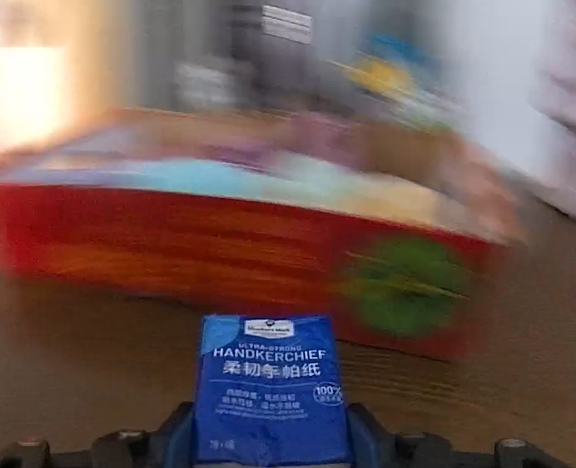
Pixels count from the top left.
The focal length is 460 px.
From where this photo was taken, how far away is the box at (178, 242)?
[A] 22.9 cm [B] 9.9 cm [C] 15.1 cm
[A] 22.9 cm
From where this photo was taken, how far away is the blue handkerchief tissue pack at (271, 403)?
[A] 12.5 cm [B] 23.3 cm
[A] 12.5 cm
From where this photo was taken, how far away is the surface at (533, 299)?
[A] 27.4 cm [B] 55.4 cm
[A] 27.4 cm
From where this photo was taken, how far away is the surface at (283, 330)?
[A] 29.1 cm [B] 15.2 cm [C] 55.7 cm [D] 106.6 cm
[B] 15.2 cm
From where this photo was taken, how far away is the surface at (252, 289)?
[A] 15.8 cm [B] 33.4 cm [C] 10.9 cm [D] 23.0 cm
[D] 23.0 cm
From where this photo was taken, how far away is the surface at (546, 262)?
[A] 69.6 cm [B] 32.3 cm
[B] 32.3 cm
